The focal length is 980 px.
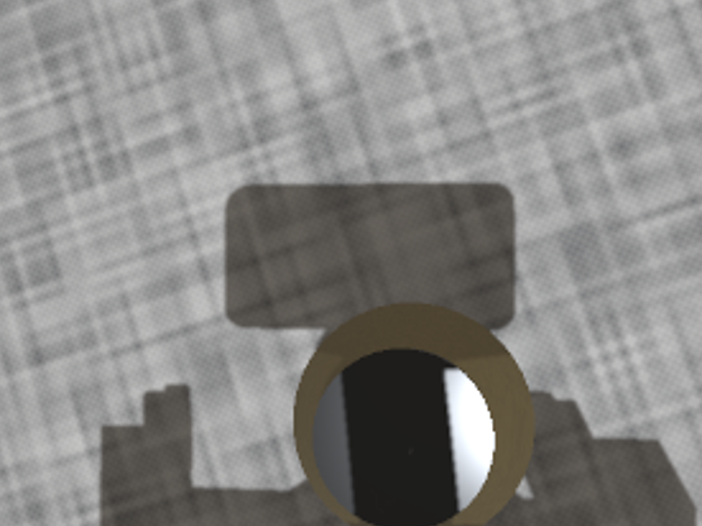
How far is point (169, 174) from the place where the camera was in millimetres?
290

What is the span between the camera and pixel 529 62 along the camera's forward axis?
0.28 metres

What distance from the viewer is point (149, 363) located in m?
0.29

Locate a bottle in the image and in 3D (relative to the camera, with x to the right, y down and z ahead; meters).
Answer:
(414, 422), at (0.010, 0.026, 0.163)

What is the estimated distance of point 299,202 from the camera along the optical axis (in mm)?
285

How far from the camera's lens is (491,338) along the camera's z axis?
19.6 centimetres

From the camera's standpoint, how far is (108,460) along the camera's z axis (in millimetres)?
285

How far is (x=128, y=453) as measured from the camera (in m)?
0.28
